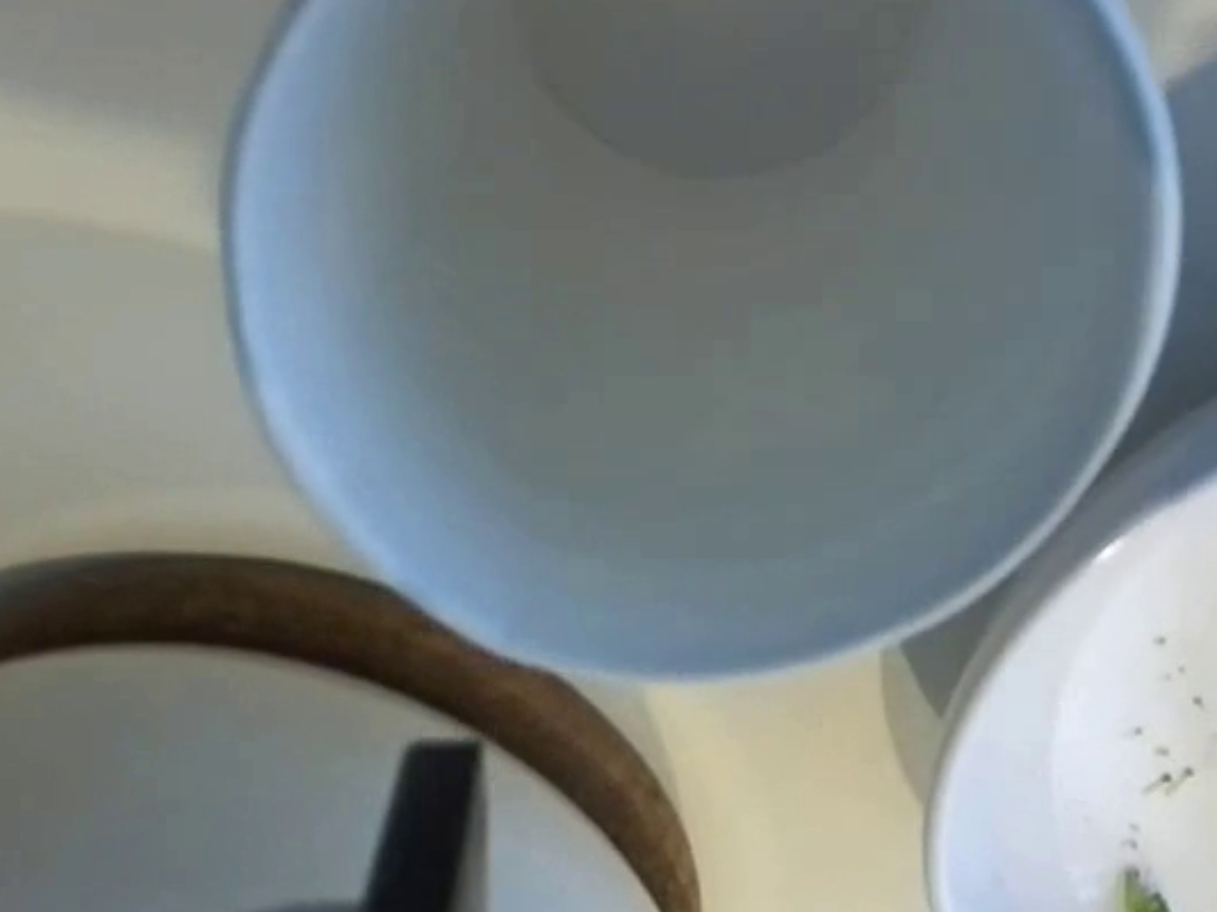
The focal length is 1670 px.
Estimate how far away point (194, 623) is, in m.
0.315
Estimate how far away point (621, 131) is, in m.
0.264
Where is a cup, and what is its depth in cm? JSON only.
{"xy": [700, 199], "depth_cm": 27.0}
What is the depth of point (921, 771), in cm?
33.9
